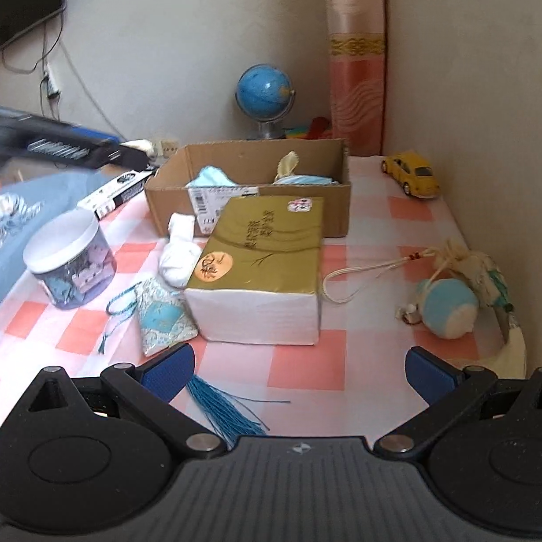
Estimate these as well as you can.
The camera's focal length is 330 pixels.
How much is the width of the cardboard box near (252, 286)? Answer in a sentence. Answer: The true width of the cardboard box near (252, 286) is 9.1 cm.
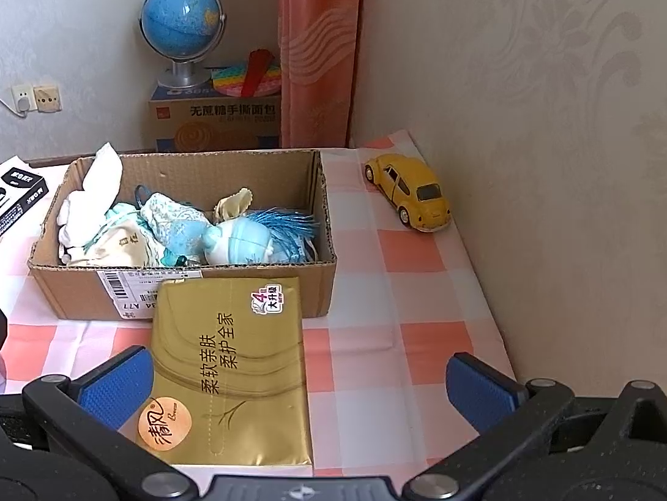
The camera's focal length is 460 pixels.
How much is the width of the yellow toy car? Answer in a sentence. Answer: The true width of the yellow toy car is 5.1 cm.
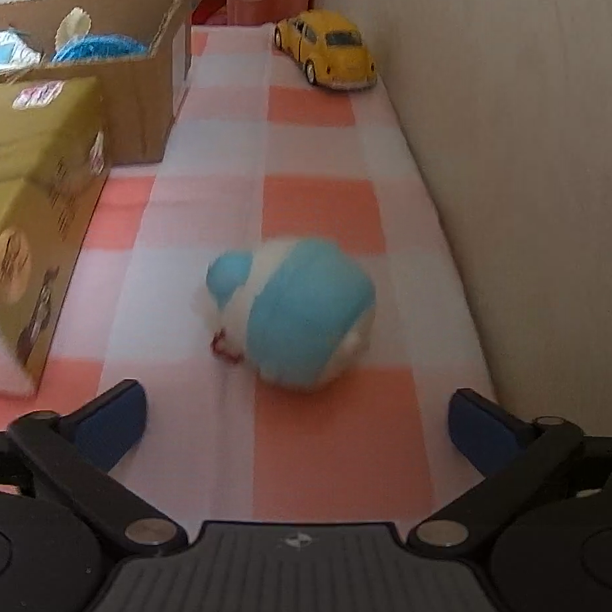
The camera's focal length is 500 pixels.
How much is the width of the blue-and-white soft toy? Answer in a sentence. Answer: The true width of the blue-and-white soft toy is 4.7 cm.
